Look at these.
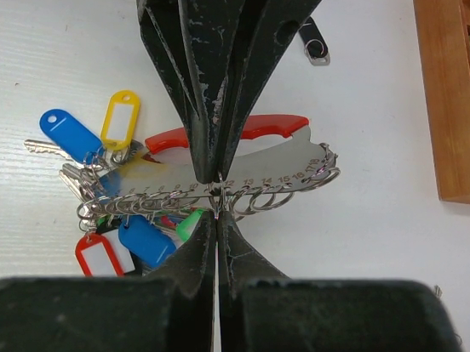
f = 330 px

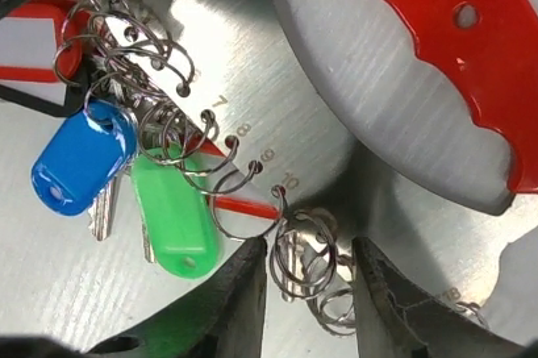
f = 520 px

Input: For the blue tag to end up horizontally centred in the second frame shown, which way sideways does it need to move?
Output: Right.
